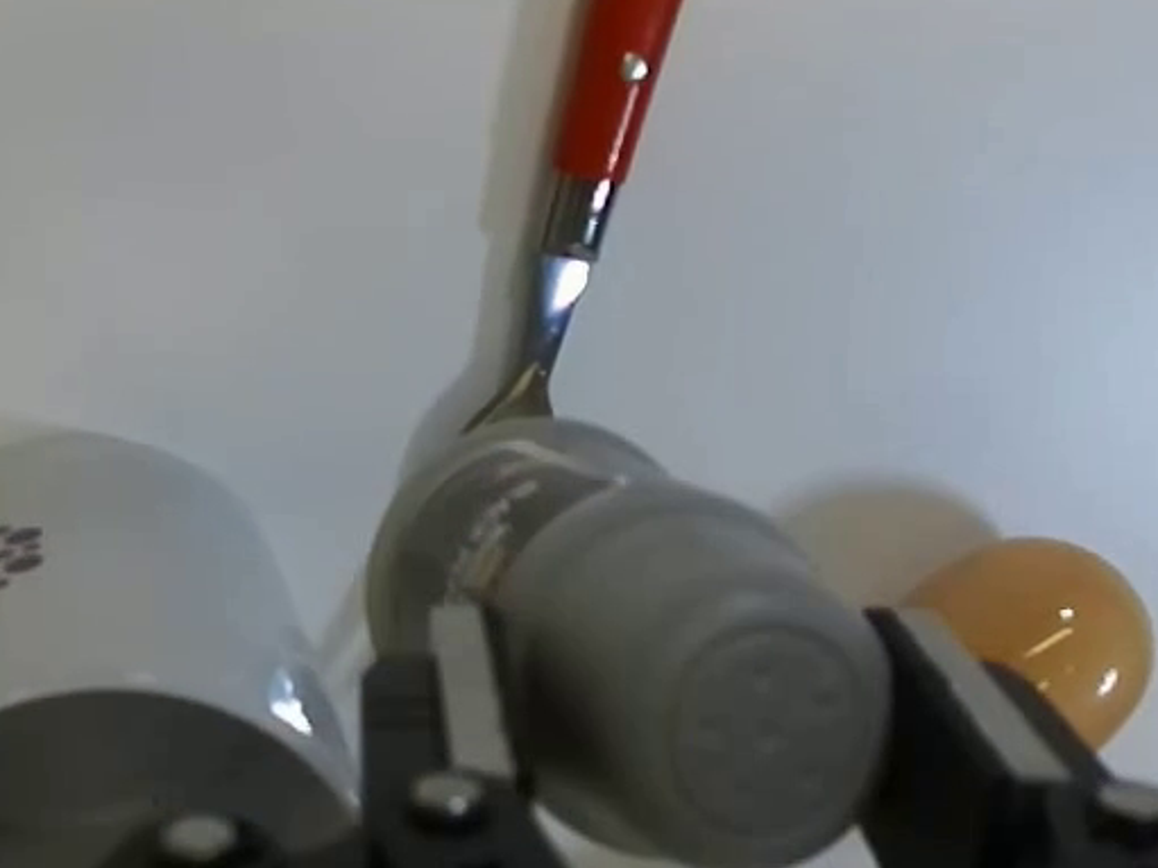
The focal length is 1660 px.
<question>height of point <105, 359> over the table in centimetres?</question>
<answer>0.0</answer>
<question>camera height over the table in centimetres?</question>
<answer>29.0</answer>
